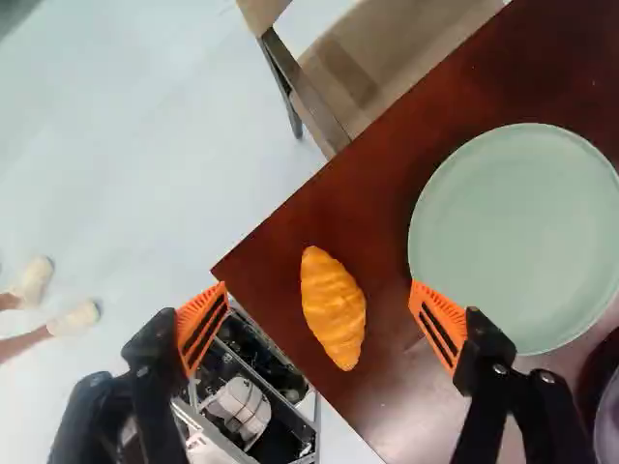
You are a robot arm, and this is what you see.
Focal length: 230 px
From the camera's view, to reach the croissant, which way must the green plate @ (515, 231) travel horizontally?
Answer:
left
Do you think the croissant is narrow enough for the gripper fingers if they open to 3.6 inches? Return a boolean.
Answer:
true
